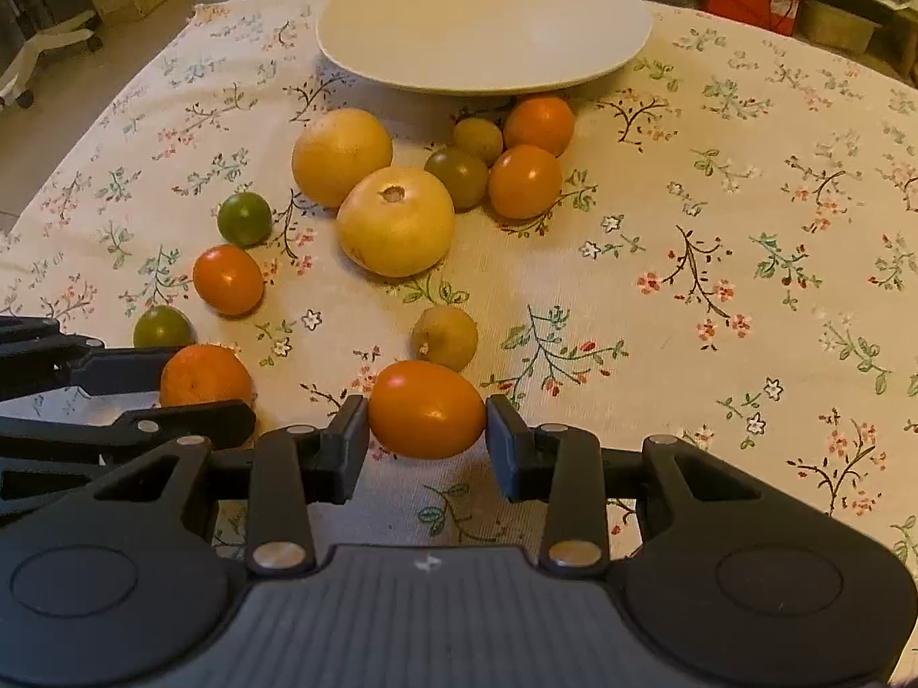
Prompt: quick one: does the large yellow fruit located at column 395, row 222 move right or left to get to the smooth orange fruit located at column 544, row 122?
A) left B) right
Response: B) right

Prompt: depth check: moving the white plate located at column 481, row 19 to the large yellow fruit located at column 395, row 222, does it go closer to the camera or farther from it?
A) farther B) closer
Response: B) closer

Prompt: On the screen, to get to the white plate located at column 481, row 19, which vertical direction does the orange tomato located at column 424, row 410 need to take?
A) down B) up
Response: B) up

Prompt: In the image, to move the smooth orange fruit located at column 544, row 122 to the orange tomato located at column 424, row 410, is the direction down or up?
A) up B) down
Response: B) down

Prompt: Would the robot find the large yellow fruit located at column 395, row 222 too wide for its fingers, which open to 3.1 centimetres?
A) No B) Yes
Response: B) Yes

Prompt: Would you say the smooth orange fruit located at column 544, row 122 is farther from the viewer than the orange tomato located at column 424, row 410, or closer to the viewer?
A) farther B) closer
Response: A) farther

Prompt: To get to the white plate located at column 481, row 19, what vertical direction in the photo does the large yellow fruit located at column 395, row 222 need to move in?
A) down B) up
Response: B) up

